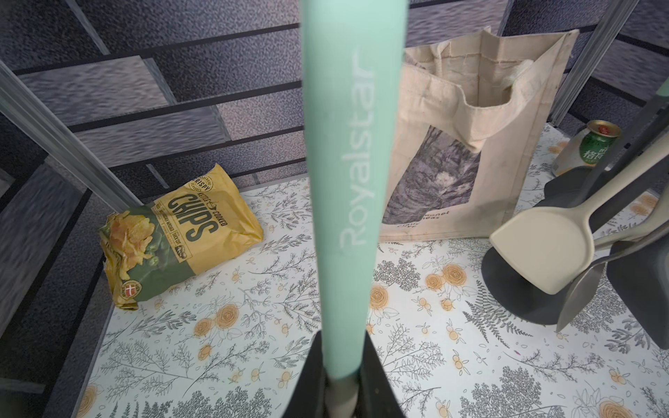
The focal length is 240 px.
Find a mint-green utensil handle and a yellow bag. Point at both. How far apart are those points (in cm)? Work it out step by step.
Mint-green utensil handle: at (345, 49), depth ≈ 3.5 cm
Yellow bag: at (168, 238), depth ≈ 40.8 cm
Offset in the image plane ≈ 30.5 cm
Depth offset = 40.8 - 3.5 = 37.3 cm
Total distance = √(offset in the image plane² + depth offset²) = √(30.5² + 37.3²) = 48.2 cm
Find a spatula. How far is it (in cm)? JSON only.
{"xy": [544, 241], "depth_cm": 30.5}
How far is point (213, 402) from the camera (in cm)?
33.2
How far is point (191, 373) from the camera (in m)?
0.357
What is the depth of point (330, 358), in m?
0.066
